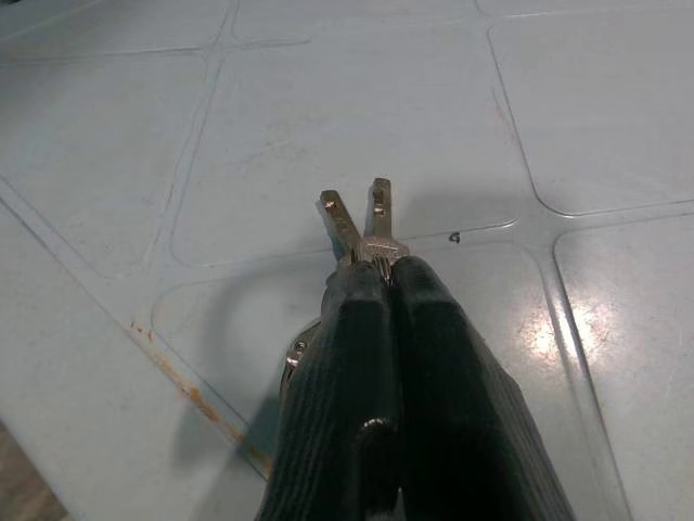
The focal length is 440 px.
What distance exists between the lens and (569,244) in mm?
117

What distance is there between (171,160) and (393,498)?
0.391 feet

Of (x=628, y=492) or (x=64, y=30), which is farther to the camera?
(x=64, y=30)

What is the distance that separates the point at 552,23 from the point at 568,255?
0.119m

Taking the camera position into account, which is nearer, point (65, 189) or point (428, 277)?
point (428, 277)

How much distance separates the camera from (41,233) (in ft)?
0.409

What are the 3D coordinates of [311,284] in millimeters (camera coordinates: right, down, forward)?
(-9, 7, 112)

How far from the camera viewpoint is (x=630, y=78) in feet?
0.519

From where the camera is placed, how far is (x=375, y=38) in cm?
17.3

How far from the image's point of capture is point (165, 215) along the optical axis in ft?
0.416

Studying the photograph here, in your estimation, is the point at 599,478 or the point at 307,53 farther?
the point at 307,53

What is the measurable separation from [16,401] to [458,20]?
0.198 meters

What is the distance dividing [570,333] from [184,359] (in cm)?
9.2

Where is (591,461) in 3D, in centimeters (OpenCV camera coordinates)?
(4.9, 4.2, 8.8)

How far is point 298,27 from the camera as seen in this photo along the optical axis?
177 mm

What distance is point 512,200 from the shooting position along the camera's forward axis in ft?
0.413

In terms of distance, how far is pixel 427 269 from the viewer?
0.324 ft
